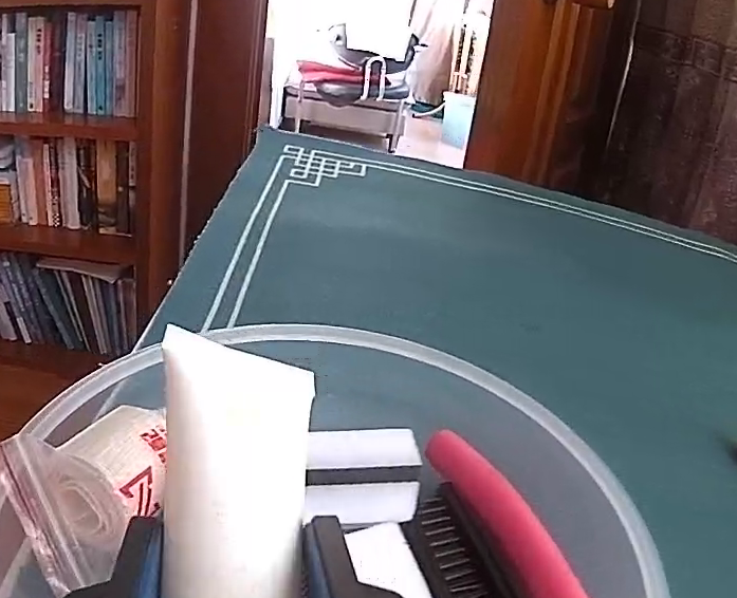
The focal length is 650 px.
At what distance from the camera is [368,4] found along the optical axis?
139.99 inches

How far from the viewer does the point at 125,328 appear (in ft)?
4.350

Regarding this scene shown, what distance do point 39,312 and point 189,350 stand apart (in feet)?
4.496

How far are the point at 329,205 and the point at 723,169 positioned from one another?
0.566 m

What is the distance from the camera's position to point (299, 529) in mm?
113

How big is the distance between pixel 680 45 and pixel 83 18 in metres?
1.008

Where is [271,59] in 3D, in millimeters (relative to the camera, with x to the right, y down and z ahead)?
(-196, -536, 1369)

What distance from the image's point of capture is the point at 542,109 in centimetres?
77.4

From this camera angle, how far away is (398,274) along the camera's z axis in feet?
1.331

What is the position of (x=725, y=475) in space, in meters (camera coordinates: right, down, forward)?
(0.195, 0.085, 0.301)

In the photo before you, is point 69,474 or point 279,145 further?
point 279,145

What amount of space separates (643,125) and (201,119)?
85.5 cm

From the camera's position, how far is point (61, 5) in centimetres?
102.4

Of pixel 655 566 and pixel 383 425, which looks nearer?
pixel 655 566

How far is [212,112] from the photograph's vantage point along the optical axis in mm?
1279

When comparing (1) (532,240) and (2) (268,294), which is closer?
(2) (268,294)

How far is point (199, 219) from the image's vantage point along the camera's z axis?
4.489 feet

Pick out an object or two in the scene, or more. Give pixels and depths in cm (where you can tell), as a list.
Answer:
- clear bowl [560, 496]
- white tube [235, 545]: 10.3 cm
